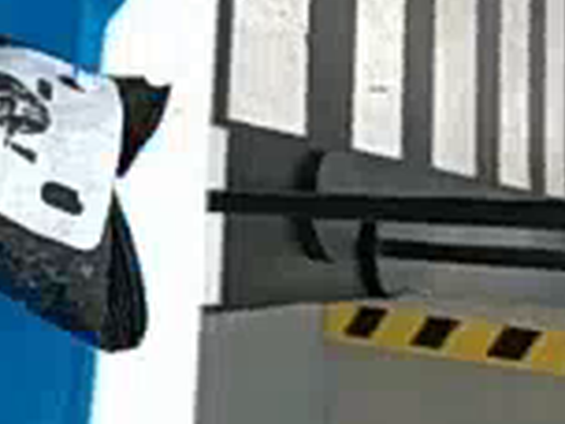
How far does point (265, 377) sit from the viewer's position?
211.4 centimetres

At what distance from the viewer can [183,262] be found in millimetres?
454

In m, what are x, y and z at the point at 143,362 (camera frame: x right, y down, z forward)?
(-0.073, 0.078, 0.425)

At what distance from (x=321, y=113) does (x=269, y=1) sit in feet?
1.354

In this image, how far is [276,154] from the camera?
7.113 ft

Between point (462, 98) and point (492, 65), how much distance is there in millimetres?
482

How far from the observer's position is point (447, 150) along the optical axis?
338.6 centimetres

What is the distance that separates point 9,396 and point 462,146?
338.7cm

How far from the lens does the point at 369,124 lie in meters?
2.692

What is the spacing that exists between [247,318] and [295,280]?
1.021 ft

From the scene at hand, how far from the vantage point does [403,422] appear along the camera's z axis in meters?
2.303

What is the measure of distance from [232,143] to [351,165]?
0.668 meters

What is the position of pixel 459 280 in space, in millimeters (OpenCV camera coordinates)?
(685, 267, 3560)

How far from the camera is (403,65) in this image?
294.1 cm

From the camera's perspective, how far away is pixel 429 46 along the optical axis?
3.164m

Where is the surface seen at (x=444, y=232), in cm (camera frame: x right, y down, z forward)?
(60.0, 6.9, 337.1)

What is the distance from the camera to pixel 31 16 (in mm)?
282
